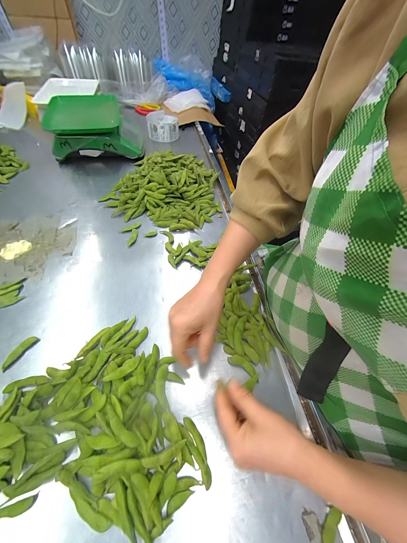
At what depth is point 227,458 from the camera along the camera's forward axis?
0.291 meters

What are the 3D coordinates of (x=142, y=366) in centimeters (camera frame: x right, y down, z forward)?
(-9.6, 14.9, 32.7)

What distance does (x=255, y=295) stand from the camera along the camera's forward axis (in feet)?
1.458

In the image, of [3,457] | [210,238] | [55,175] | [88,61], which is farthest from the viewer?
[88,61]

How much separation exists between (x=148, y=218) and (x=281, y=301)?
1.390 feet

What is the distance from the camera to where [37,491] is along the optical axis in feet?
0.860

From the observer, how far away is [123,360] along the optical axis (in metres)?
0.339

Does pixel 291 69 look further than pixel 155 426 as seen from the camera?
Yes

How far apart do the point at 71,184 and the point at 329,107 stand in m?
0.712

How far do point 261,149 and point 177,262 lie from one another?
0.913 feet

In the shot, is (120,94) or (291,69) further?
(120,94)

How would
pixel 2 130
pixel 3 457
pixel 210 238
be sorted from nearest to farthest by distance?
pixel 3 457 < pixel 210 238 < pixel 2 130

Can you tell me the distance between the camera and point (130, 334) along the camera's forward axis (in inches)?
14.89

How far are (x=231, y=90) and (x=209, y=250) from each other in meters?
1.016

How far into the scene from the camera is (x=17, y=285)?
41.6 cm

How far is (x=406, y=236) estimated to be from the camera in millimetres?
116

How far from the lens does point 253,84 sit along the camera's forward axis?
0.853 meters

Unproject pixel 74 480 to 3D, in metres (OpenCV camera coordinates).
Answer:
(-0.161, 0.260, 0.259)

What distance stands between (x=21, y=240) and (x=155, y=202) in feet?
1.098

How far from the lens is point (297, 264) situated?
297mm

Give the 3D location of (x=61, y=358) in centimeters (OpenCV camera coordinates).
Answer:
(-23.9, 14.7, 35.1)

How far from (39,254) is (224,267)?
0.439 m

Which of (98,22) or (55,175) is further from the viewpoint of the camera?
(98,22)
